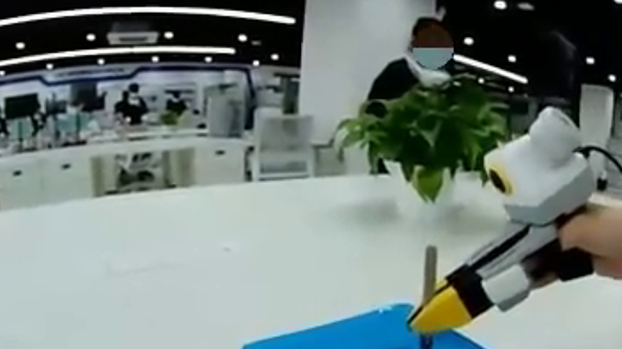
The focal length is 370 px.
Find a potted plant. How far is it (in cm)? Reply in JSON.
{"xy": [429, 135], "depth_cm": 69.9}
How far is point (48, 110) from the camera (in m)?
3.76
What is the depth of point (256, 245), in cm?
63.9
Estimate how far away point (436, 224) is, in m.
0.83
